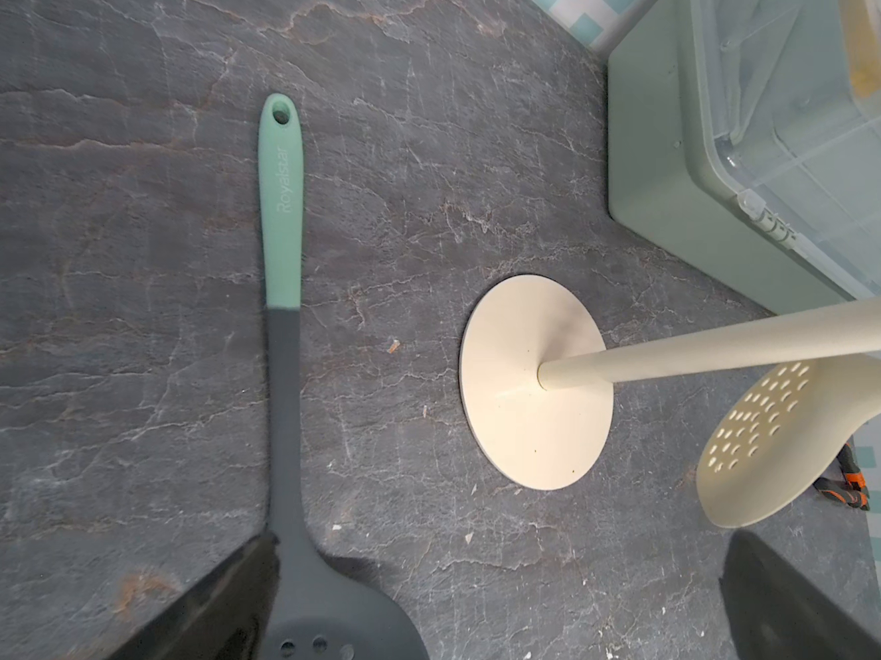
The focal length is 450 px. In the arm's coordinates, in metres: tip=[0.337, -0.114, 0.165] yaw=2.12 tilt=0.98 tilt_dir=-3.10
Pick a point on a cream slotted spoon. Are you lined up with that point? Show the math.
Cream slotted spoon: pixel (797, 414)
Going straight down, the gripper lands at: (309, 518)
Gap right in the image ≈ 0.152 m
Gap up in the image ≈ 0.040 m
Image right, in the arm's axes = (cos(yaw), sin(yaw)) = (cos(2.12), sin(2.12)) = (-0.522, 0.853)
Image up, in the arm's axes = (-sin(yaw), cos(yaw)) = (-0.853, -0.522)
Move = gap right × image right + gap up × image up = 0.152 × (-0.522, 0.853) + 0.040 × (-0.853, -0.522) = (-0.113, 0.109) m
Goal = tip + move = (0.337, -0.114) + (-0.113, 0.109) = (0.224, -0.005) m
Distance to move = √((-0.113)² + 0.109²) = 0.157 m
Lined up (within 0.02 m)? 0.157 ≥ 0.02, so no
